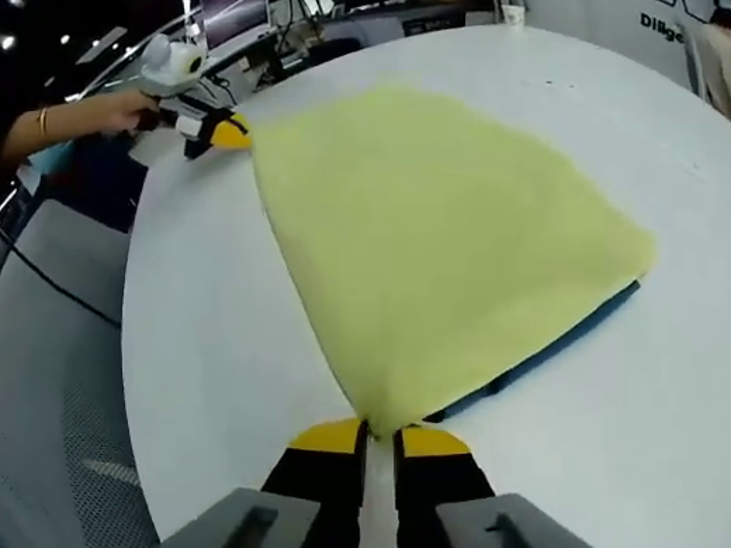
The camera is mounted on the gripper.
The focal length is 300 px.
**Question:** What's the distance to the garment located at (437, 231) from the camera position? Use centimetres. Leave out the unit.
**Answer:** 17.0

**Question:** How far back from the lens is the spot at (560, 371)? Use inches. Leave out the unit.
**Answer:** 4.5

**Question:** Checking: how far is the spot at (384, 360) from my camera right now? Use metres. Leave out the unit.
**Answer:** 0.133

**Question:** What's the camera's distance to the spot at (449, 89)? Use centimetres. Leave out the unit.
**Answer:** 31.3

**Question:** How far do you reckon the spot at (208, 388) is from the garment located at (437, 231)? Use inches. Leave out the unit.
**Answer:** 6.6

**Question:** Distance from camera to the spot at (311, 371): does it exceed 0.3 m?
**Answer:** Nope

